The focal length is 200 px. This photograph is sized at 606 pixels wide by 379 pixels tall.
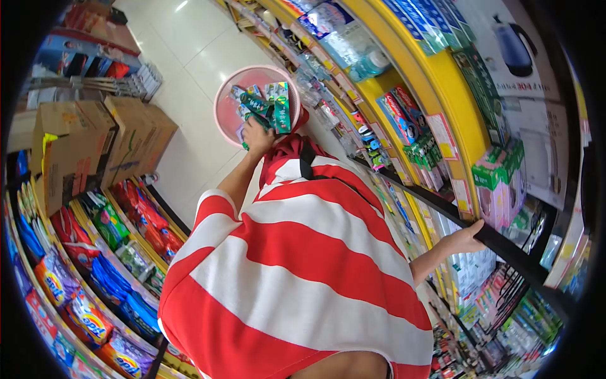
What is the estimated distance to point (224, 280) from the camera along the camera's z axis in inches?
4.96

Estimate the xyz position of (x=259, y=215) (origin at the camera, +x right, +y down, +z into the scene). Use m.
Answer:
(-0.050, 0.029, 0.224)

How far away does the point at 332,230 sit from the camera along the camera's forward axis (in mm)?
213

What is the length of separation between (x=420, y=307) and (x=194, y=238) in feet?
1.050

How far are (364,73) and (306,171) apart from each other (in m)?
0.279

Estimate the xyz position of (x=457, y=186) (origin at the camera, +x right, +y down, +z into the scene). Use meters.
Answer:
(0.310, -0.009, 0.295)

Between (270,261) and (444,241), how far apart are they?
369 mm

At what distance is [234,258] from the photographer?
144 millimetres

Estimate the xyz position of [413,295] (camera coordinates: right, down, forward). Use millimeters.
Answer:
(161, 151, 215)

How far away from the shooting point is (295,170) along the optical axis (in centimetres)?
37.1

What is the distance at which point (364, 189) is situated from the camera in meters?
0.383

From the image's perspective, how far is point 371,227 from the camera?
275mm

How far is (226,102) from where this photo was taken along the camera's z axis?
68.9 centimetres

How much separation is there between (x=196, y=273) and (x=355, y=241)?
174mm

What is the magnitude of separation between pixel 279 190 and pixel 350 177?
0.537ft

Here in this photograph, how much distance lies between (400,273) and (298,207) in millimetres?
172

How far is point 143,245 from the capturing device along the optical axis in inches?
34.14

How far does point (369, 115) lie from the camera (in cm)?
50.7
